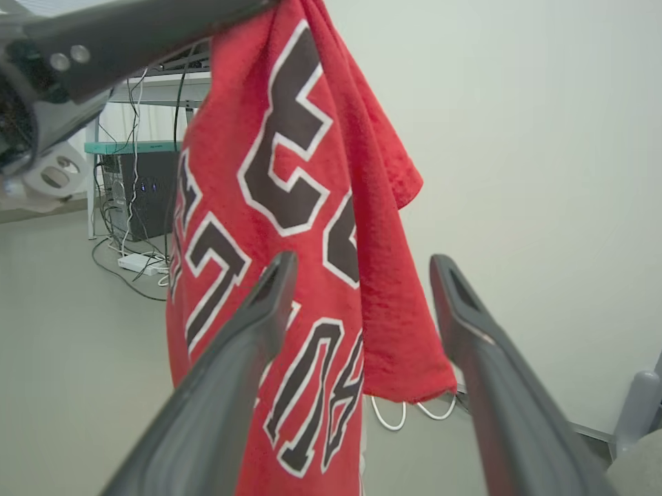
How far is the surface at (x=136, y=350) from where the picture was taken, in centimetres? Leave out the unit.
101.7
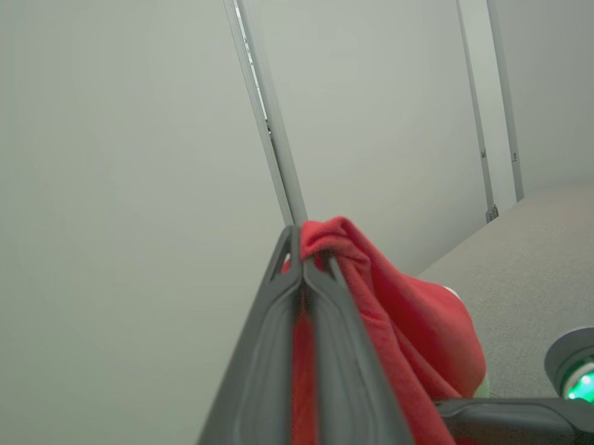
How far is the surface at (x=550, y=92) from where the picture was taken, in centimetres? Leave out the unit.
101.7
